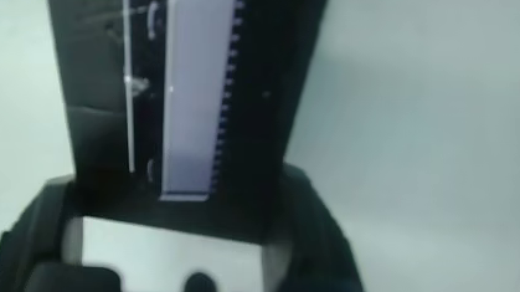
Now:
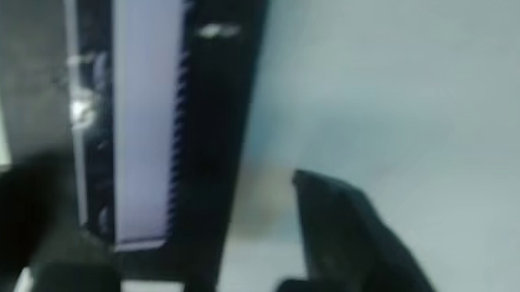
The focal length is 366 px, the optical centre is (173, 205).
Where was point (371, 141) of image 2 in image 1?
[437, 6]
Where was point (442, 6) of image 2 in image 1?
out of view
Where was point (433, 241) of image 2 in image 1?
[488, 92]
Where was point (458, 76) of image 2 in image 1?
out of view
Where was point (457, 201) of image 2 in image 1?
[503, 61]
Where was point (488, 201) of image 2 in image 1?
out of view
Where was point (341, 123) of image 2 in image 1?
out of view
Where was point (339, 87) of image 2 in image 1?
out of view
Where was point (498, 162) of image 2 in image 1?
out of view
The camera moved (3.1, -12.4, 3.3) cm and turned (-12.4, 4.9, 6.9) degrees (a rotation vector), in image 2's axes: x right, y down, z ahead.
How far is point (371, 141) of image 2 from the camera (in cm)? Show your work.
In image 1: (437, 6)
Lens distortion: small
With the camera's turn undone = (437, 6) rotated by (12.4, -4.9, -6.9) degrees = (398, -130)
Disparity in y = -130 - 141 = -271 px
Pixels from centre = -130 - 205 = -335 px
Depth = (focal length * move down - pixels from centre * move ahead) / disparity = (366 * (-12.4) - (-335) * 3.3) / (-271) = (-4538.4 - (-1105.5)) / (-271) = -3432.9 / (-271) = 12.7 cm
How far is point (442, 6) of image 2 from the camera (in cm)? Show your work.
In image 1: out of view, so can't triangulate
Depth by eye ≈ 11.4 cm
